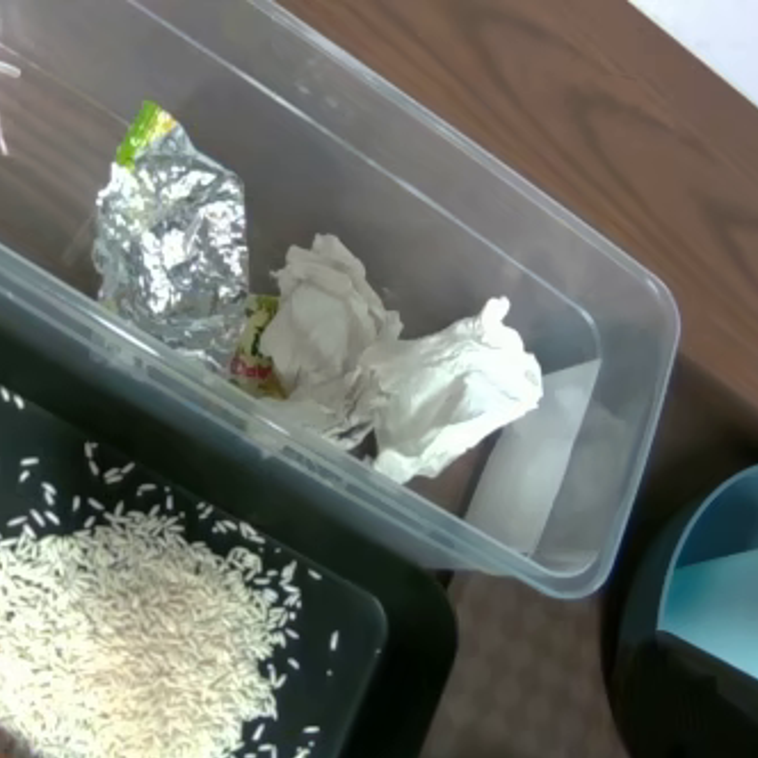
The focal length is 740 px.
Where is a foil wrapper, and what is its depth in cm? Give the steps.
Location: (172, 197)
Edge pixels: (101, 194), (248, 268)
Span in pixels = √((248 - 101)² + (268 - 194)²) = 165 px
True span ≈ 6.3 cm
Depth = focal length · true span / span in pixels = 740 · 6.3 / 165 = 28.3 cm
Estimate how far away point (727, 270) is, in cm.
43.8
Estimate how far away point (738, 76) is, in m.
0.474
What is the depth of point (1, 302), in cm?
24.1
